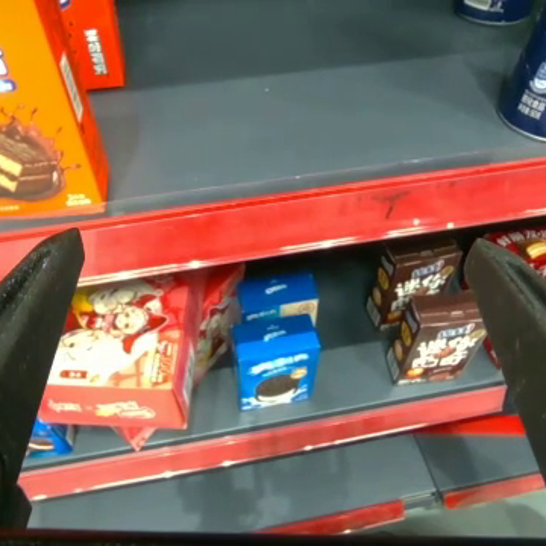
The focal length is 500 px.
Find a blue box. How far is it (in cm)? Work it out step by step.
Location: (276, 343)
Endpoints: (236, 367), (318, 355)
Size in pixels = √((318 − 236)² + (367 − 355)²) = 83 px
Physical size ≈ 9.8 cm
Depth = focal length × physical size ÷ size in pixels = 500 × 9.8 ÷ 83 = 59.0 cm
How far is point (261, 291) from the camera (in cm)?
61.2
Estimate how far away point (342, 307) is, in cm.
75.9
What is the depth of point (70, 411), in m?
0.473
